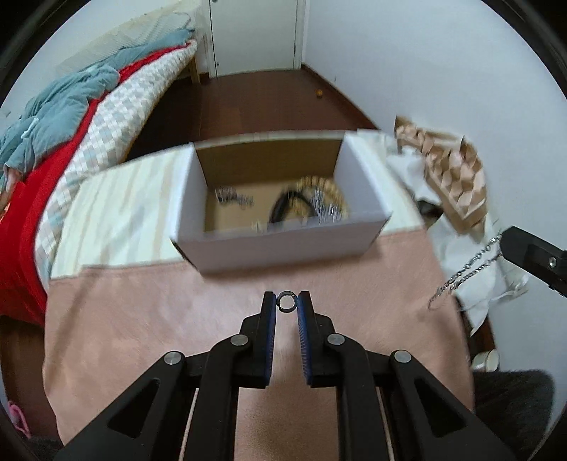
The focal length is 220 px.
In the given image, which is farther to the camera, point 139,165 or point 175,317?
point 139,165

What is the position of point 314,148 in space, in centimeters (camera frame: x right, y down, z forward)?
(3.5, -10.8, 23.8)

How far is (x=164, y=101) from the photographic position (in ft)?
4.467

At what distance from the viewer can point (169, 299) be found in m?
0.195

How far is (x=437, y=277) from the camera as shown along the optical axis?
21.7 centimetres

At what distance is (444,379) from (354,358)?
210 millimetres

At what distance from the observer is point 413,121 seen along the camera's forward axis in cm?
76.0

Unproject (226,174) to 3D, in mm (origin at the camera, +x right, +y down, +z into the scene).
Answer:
(-71, -80, 251)

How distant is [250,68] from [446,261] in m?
2.295

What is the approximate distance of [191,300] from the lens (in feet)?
0.644

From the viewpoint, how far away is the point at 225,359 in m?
0.067

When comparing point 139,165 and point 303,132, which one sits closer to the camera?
point 139,165

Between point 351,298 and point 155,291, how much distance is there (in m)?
0.204

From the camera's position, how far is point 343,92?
1269mm

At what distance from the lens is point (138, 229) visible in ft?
0.757

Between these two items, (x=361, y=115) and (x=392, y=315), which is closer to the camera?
(x=392, y=315)

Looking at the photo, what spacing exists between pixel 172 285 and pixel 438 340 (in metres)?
0.299
